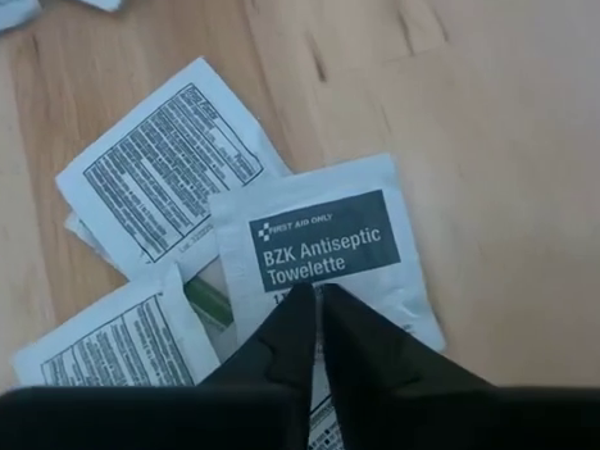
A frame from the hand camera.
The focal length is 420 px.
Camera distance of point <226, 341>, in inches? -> ~4.3 inches.
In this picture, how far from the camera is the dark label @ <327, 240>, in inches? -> ~4.4 inches.
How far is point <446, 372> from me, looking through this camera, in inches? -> ~2.5 inches.
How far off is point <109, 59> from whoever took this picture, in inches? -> ~4.8 inches.
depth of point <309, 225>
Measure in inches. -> ~4.4 inches.
